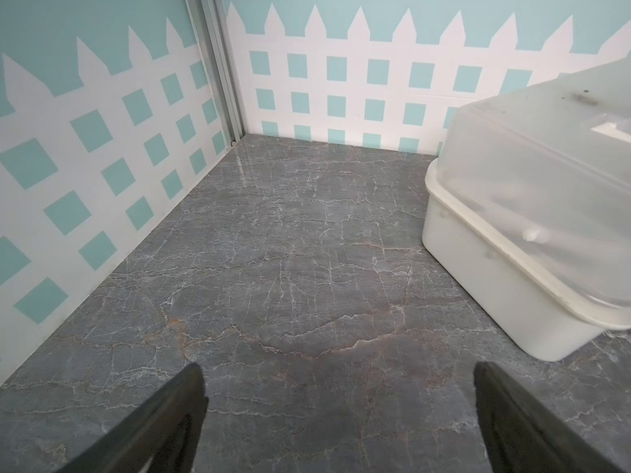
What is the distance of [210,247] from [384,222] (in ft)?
0.597

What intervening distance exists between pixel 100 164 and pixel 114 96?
0.070 meters

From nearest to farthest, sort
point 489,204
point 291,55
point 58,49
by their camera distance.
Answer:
1. point 489,204
2. point 58,49
3. point 291,55

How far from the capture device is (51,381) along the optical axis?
20.5 cm

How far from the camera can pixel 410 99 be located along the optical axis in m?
0.382

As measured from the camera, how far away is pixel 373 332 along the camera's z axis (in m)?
0.210

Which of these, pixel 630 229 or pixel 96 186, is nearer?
pixel 630 229

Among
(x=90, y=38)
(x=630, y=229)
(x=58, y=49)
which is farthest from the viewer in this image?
(x=90, y=38)

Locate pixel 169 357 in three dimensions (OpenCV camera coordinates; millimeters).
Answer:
(-105, 82, 210)

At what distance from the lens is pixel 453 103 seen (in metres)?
0.369

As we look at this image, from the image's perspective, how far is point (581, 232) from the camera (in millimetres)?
131

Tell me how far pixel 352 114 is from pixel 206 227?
0.890 feet

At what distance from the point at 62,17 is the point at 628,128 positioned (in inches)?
17.41

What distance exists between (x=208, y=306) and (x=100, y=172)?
19.1 centimetres

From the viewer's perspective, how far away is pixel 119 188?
32.5 centimetres

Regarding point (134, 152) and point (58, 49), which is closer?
point (58, 49)

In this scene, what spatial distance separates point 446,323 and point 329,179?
0.215m

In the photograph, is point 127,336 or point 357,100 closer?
point 127,336

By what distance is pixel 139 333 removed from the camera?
0.738 feet

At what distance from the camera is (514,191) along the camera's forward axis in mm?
160

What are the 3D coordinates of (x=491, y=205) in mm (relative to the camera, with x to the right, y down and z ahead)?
(119, -20, 175)

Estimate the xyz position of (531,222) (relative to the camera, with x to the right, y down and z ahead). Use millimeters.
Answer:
(130, -8, 154)

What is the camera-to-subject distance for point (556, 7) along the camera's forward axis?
0.908ft
